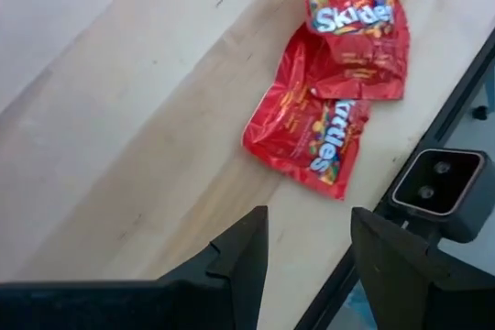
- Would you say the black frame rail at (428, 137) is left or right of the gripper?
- For the black frame rail at (428, 137), it's right.
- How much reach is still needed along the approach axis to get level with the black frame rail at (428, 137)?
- Approx. 10.7 centimeters.
